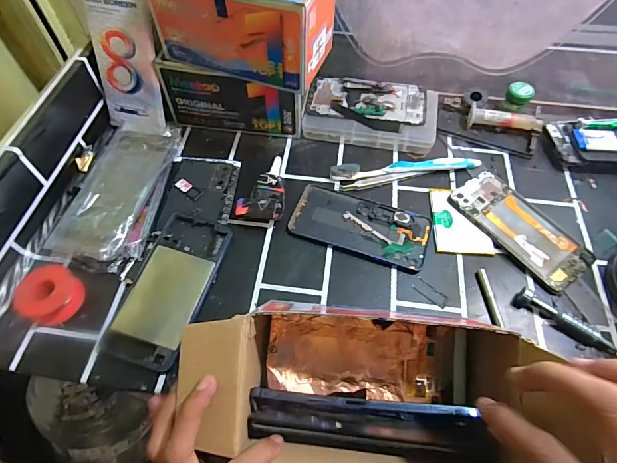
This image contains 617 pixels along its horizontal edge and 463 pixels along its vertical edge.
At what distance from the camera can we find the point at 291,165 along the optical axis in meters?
0.487

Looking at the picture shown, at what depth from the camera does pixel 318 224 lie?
17.28 inches

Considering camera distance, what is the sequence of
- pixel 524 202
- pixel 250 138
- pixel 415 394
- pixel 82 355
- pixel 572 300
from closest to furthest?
pixel 415 394 < pixel 82 355 < pixel 572 300 < pixel 524 202 < pixel 250 138

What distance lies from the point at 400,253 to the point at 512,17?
308 millimetres

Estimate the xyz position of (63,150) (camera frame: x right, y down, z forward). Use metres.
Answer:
(-0.289, -0.096, 0.445)

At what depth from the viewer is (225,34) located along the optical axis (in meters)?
0.385

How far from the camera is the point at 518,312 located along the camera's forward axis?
0.391 meters

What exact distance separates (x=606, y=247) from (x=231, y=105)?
457 millimetres

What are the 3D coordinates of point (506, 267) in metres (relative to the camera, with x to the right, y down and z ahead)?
(0.209, 0.038, 0.411)

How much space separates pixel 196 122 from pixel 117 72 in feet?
0.354

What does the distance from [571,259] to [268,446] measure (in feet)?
1.190

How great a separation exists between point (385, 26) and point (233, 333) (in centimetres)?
41.9

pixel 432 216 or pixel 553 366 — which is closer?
pixel 553 366

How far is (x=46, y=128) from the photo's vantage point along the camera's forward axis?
16.49 inches

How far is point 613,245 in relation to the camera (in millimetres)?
420

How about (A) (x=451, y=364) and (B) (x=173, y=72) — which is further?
(B) (x=173, y=72)

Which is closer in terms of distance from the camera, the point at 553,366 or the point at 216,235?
the point at 553,366

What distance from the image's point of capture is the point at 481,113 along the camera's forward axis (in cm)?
49.7

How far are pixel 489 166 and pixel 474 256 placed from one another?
0.136 metres

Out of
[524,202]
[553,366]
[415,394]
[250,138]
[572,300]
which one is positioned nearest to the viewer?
[553,366]

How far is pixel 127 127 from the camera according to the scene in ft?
1.628

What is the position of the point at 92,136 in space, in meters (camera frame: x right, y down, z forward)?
(-0.281, -0.124, 0.490)

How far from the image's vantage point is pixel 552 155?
19.36 inches
